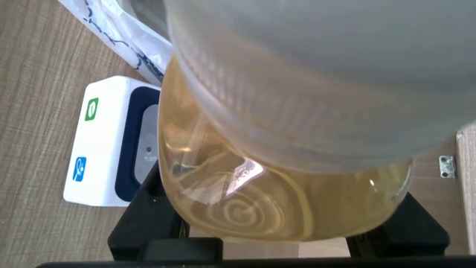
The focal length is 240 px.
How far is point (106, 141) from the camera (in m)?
0.174
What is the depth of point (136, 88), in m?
0.185
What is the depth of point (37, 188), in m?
0.184
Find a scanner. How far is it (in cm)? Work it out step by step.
Position in the image: (111, 152)
Edges: (103, 206), (130, 78)
Span in the image = √((130 − 103)² + (206 − 78)²) = 131 px
Real span ≈ 9.4 cm
Distance = focal length × real span / span in the image = 240 × 9.4 / 131 = 17.2 cm
